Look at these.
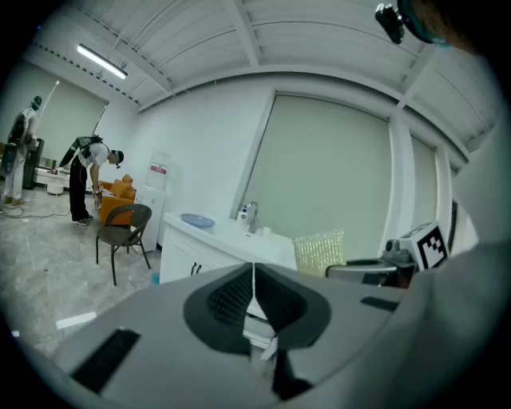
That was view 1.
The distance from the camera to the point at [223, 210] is 115 cm.
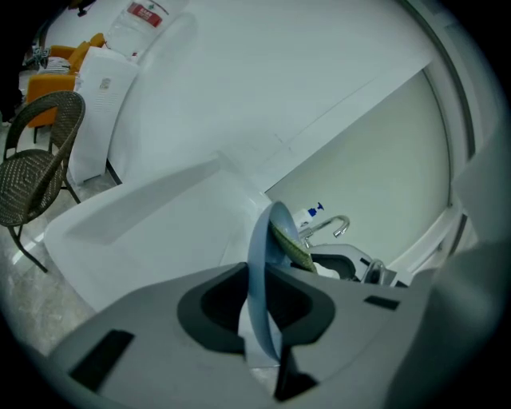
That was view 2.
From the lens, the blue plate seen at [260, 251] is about 10 cm away.
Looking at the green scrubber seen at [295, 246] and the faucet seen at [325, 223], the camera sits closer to the green scrubber.
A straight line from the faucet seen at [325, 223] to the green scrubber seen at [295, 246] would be 40 cm long.
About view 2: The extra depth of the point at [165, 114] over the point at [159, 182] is 22 cm.
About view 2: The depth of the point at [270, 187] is 49 cm.
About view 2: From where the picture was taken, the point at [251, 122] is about 40 cm away.
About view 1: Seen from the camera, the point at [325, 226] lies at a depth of 104 cm.
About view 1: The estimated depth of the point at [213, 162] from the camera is 124 cm.
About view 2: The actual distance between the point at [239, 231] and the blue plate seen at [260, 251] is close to 22 cm.
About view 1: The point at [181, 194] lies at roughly 132 cm from the camera.
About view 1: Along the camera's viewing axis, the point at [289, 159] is 119 cm out.
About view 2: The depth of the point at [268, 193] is 66 cm.
